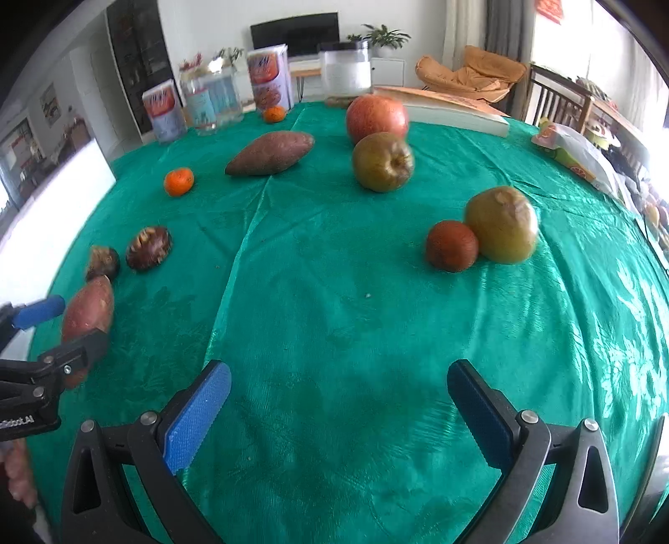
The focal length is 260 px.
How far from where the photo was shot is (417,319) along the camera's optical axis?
0.131 m

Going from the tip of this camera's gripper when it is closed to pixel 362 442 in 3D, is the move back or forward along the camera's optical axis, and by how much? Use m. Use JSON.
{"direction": "back", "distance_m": 0.030}

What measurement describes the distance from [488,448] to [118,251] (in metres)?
0.310

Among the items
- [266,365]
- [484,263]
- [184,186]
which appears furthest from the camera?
[184,186]

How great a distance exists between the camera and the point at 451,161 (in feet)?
0.735

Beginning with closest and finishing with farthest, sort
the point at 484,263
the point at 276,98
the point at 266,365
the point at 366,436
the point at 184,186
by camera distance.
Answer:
the point at 366,436
the point at 266,365
the point at 484,263
the point at 184,186
the point at 276,98

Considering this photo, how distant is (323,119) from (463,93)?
149.2 centimetres

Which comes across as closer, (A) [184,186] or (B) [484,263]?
(B) [484,263]

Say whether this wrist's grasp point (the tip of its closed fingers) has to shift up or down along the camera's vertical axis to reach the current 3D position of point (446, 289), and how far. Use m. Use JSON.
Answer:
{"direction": "up", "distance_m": 0.035}

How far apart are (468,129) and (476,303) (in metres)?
0.297

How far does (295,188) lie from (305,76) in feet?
7.819

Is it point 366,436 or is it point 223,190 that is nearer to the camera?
point 366,436

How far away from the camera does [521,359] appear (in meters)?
0.112

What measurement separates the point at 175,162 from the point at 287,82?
20.8cm

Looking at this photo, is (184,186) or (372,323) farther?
(184,186)

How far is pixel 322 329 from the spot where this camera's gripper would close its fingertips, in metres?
0.018

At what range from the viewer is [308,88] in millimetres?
1912

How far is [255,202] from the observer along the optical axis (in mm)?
198

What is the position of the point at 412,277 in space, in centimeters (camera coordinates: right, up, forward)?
(4.3, 0.6, 14.7)

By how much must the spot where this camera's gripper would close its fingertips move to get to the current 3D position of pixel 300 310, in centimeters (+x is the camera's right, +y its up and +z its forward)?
(-2.2, 2.4, 1.0)

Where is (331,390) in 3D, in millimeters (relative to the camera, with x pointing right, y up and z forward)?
(-3, -48, 114)

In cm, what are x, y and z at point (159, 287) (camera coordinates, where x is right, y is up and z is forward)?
(-13.0, 0.0, 15.5)

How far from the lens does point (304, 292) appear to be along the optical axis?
145 millimetres

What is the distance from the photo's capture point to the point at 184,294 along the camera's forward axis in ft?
0.492

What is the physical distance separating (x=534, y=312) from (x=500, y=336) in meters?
0.034

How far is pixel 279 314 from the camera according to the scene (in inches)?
5.45

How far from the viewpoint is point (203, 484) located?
0.085 m
